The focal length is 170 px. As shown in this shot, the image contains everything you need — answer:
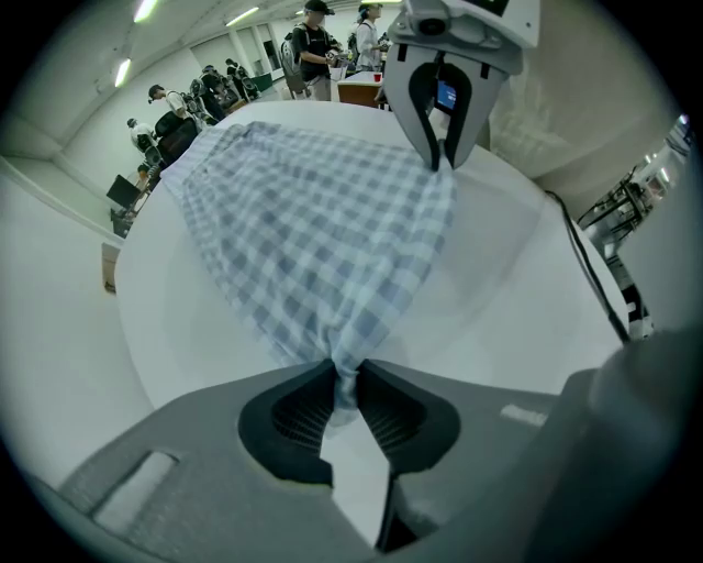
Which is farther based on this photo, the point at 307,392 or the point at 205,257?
the point at 205,257

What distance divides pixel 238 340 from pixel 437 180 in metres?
0.240

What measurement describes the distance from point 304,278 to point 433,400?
11.6 cm

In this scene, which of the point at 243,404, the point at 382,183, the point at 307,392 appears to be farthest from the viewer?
the point at 382,183

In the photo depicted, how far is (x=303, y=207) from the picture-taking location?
5.76 inches

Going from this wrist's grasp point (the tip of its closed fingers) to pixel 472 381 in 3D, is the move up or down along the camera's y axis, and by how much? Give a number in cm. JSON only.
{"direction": "down", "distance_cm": 3.1}

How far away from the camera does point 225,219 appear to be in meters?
0.146

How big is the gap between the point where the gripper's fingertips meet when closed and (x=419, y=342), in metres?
0.047

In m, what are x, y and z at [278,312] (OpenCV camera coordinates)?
(-0.056, 0.028, 0.129)

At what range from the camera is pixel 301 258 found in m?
0.136

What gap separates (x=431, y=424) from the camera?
0.133 feet

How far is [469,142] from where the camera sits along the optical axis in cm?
9.4

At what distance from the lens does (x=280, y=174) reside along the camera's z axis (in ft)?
0.508

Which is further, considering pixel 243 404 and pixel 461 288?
pixel 461 288

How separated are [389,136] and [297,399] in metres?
0.286

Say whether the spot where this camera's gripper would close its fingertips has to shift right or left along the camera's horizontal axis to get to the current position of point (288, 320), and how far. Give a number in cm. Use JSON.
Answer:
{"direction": "left", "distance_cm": 5.5}

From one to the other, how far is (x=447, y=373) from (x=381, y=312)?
74 millimetres

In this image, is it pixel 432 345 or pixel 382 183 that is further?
pixel 382 183

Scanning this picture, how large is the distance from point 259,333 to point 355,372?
86 millimetres

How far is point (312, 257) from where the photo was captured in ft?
0.443

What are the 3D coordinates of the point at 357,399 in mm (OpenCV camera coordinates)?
(7, 83, 99)

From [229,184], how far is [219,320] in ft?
0.506

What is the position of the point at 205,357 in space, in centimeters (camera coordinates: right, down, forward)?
(-14.5, 8.2, 13.0)

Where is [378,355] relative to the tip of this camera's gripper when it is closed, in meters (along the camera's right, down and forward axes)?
(0.016, 0.005, 0.009)

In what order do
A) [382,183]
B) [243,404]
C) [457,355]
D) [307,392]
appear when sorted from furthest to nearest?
[382,183] → [457,355] → [307,392] → [243,404]

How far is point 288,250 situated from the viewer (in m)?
0.138

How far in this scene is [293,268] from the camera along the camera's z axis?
134 mm
